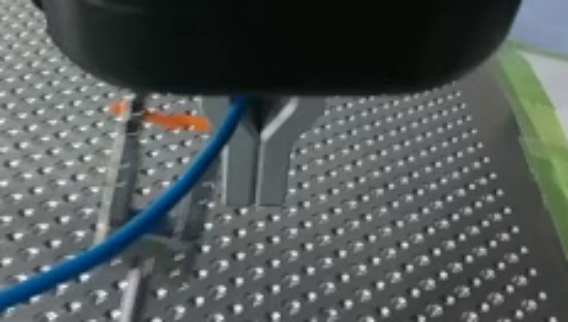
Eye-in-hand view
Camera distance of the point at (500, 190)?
0.547 meters.
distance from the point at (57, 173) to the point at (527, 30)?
0.630 meters.
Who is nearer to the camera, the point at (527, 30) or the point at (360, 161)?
The point at (360, 161).
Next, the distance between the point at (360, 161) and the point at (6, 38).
0.279 meters.
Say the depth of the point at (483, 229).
0.501 meters.
